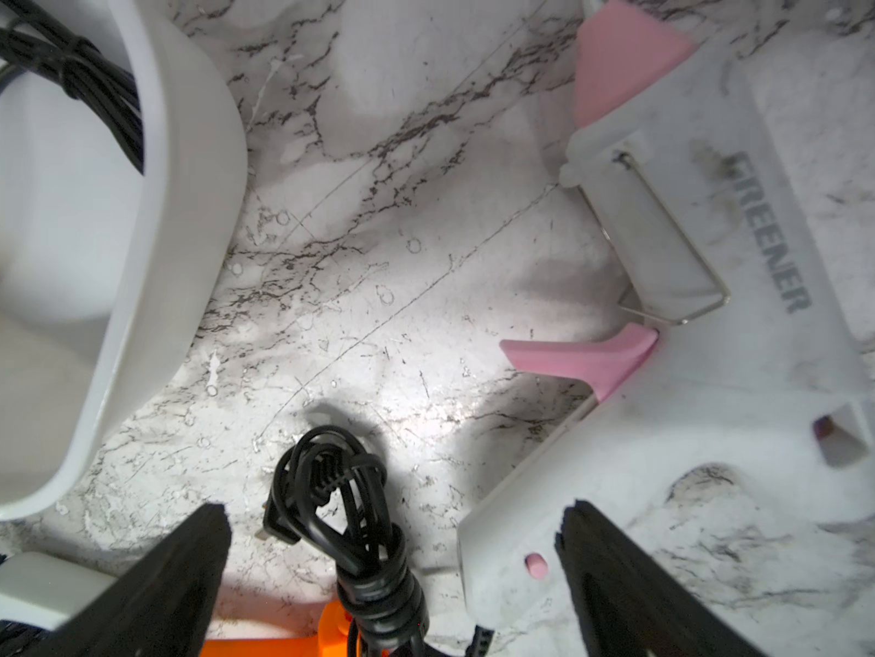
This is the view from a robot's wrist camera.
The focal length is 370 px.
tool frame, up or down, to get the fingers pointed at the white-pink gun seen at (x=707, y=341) Up
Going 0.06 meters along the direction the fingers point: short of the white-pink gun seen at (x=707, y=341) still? No
